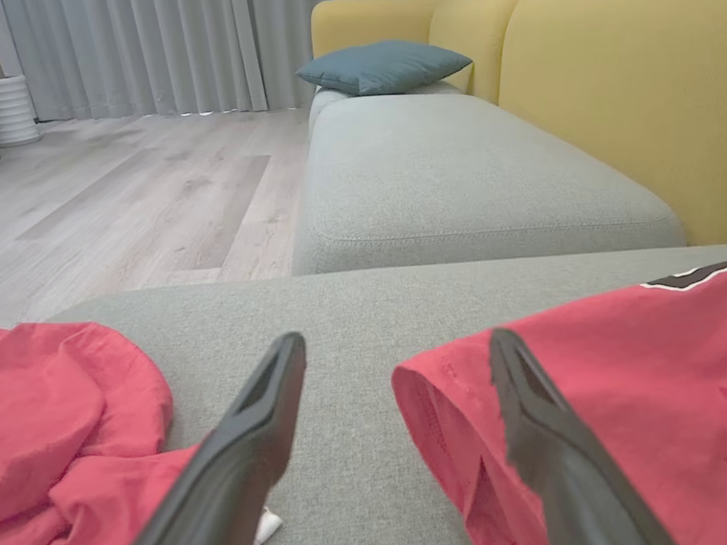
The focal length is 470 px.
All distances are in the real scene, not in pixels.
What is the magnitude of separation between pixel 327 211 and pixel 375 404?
0.442 m

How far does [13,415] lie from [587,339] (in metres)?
0.306

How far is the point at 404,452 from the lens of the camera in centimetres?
24.2

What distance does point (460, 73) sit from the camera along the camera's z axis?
1856 millimetres

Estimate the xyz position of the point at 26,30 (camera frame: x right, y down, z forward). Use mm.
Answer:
(-2289, -1649, 3332)

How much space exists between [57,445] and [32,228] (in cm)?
175.8

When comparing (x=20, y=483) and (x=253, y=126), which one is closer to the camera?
(x=20, y=483)

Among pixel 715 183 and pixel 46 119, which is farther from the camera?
pixel 46 119

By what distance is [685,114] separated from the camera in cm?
68.3

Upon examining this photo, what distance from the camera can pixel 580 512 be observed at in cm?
6.1

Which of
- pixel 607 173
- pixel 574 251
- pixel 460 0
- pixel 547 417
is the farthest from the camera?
pixel 460 0

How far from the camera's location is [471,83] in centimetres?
181.2

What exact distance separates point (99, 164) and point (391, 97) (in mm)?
1639

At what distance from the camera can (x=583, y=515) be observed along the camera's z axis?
0.060 metres

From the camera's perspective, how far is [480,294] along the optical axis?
38.3cm

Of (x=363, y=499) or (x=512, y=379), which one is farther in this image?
(x=363, y=499)

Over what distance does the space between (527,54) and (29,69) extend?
3622mm

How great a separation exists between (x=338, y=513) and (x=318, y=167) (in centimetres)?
75.9

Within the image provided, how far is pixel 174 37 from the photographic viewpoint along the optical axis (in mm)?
3404

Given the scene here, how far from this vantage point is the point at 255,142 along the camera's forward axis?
2.663 m

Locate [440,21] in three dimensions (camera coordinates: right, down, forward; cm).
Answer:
(37.8, -122.4, 232.5)

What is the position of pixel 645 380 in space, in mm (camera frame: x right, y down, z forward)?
(129, 49, 201)

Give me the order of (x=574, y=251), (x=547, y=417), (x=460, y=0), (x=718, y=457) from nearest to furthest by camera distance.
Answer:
(x=547, y=417) → (x=718, y=457) → (x=574, y=251) → (x=460, y=0)
